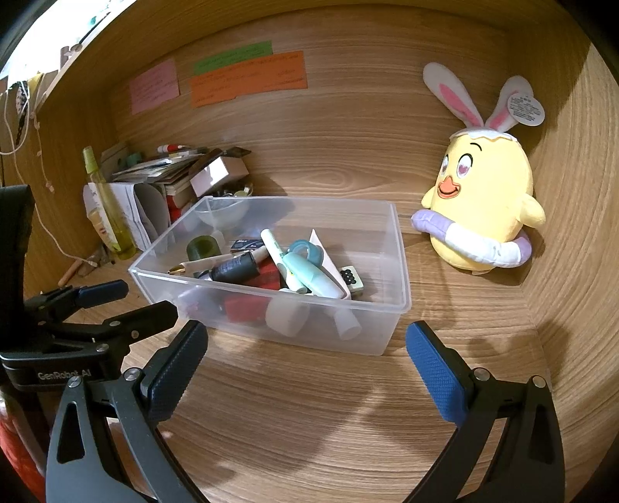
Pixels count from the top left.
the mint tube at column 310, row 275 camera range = 23 cm.
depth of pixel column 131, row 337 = 10 cm.
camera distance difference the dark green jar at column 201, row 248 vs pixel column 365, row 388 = 9 cm.
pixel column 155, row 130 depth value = 37 cm.
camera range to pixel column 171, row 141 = 39 cm.
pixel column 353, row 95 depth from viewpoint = 28 cm.
